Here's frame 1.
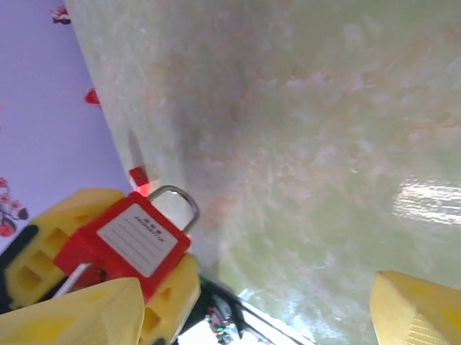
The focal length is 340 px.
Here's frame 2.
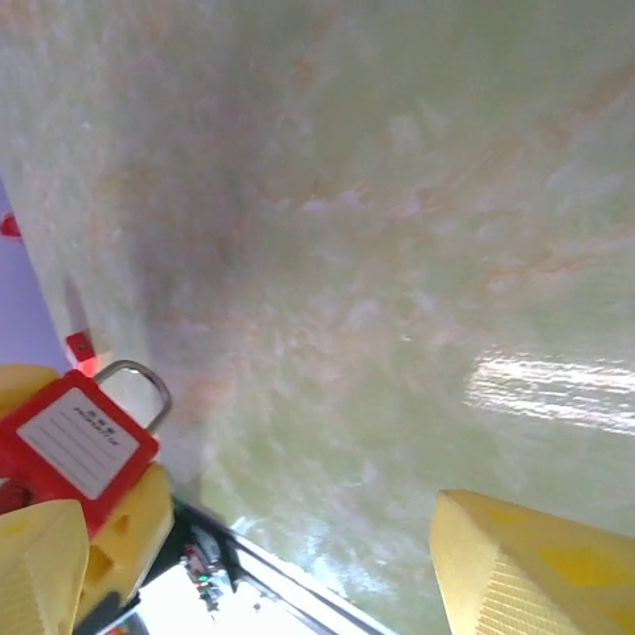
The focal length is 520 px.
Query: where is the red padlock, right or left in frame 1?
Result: left
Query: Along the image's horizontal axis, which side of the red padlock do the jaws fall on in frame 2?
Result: right
